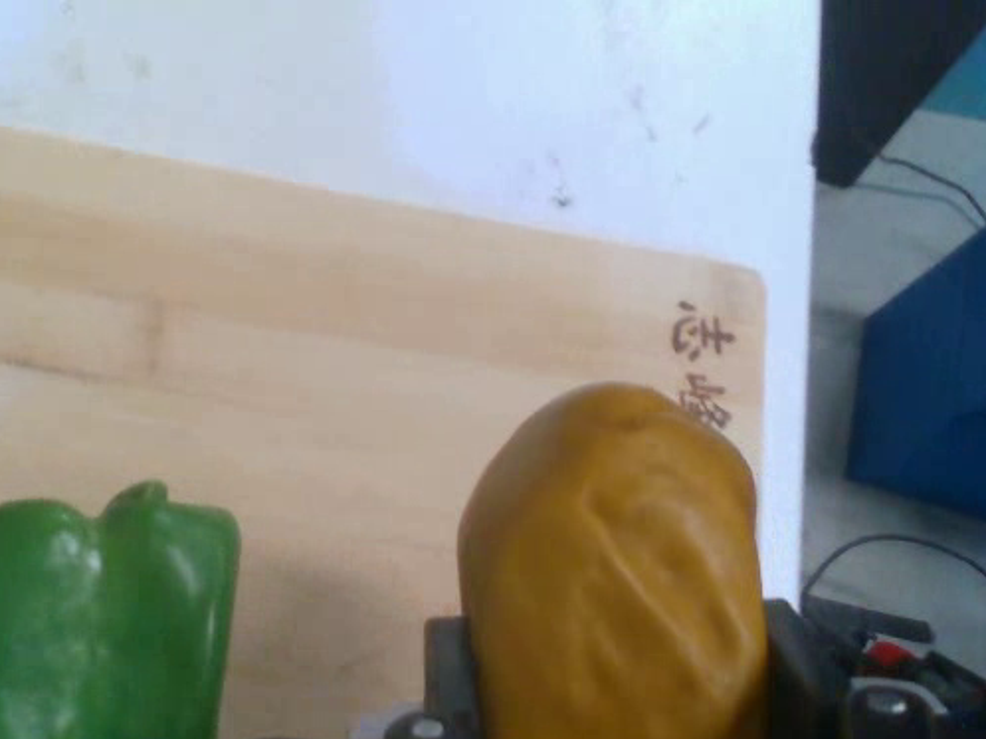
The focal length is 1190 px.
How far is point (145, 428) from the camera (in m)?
0.326
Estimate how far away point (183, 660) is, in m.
0.255
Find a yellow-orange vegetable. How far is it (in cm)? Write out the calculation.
Location: (604, 535)
Edge pixels: (473, 637), (761, 614)
Size in pixels = √((761 - 473)² + (637 - 614)²) = 289 px
Actual size ≈ 4.0 cm
Distance from the camera = focal length · actual size / size in pixels = 1190 · 4.0 / 289 = 16.5 cm
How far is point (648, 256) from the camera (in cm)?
35.9
